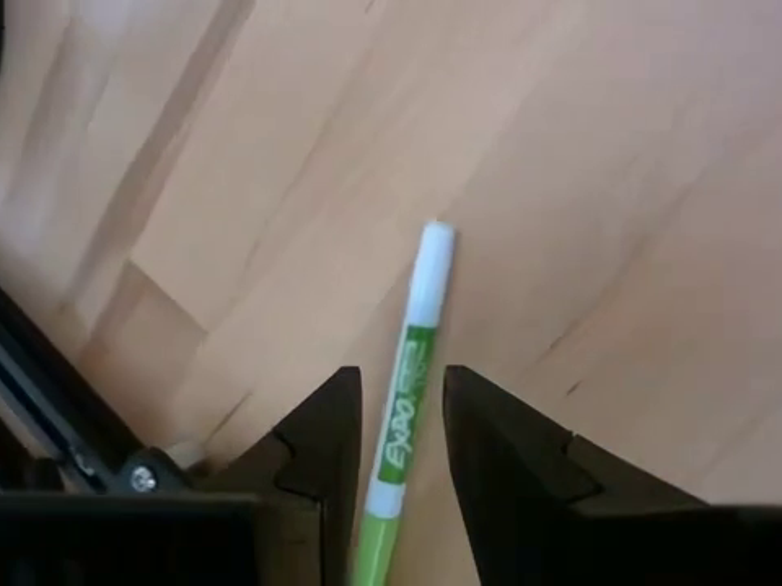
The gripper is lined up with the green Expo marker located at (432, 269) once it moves 2 cm right and 1 cm up.
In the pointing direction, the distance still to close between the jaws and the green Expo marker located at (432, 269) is 5 cm.
